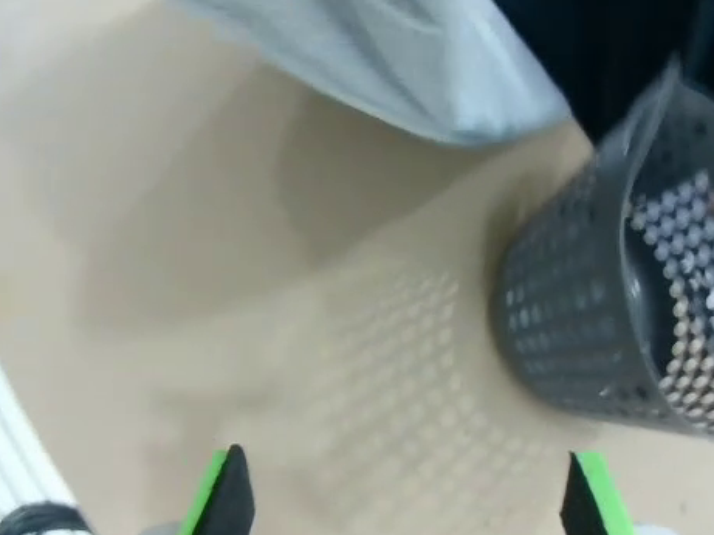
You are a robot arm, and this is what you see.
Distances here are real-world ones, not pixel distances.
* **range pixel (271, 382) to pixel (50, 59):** 13.7 inches.
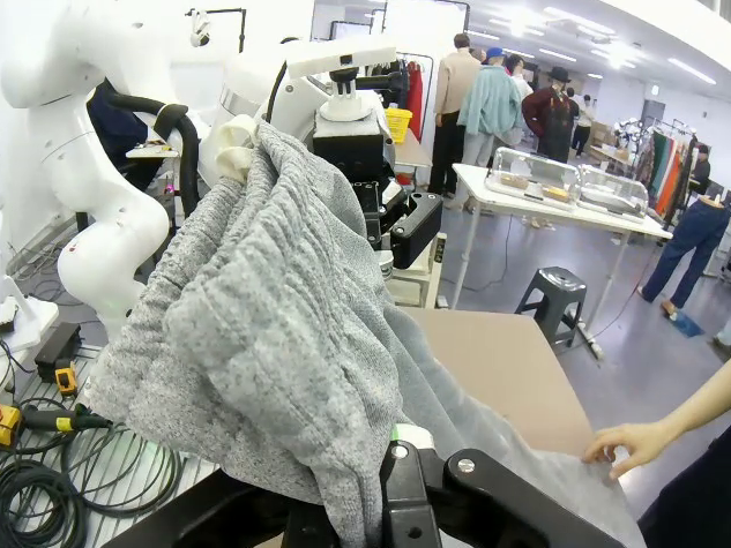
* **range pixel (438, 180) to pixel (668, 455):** 140.5 inches.
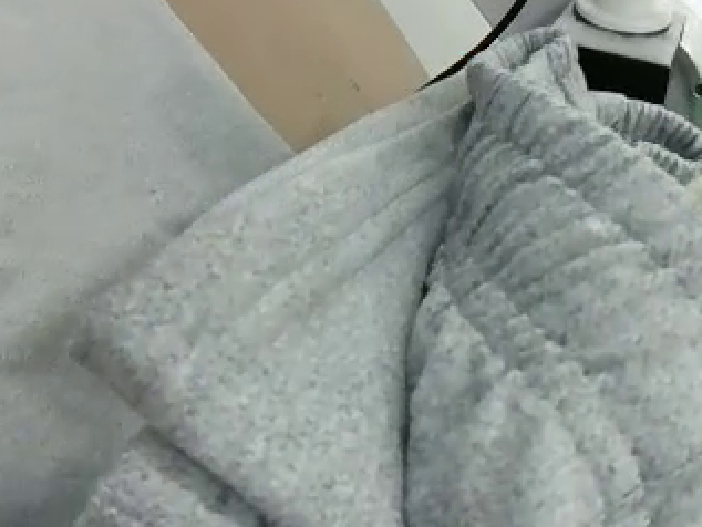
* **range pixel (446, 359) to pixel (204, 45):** 14.3 inches.
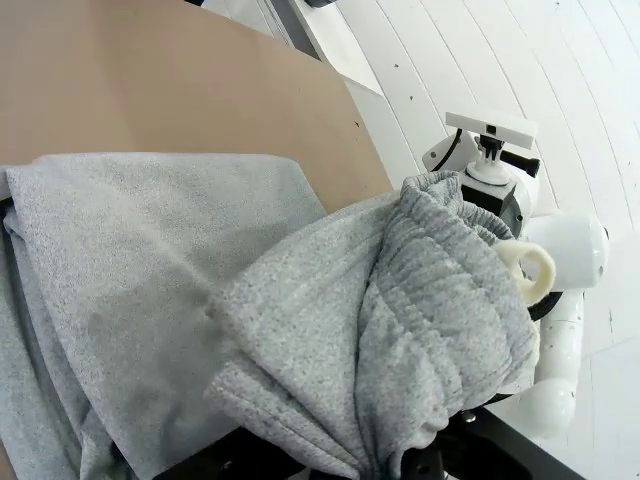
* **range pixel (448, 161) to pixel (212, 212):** 8.8 inches.
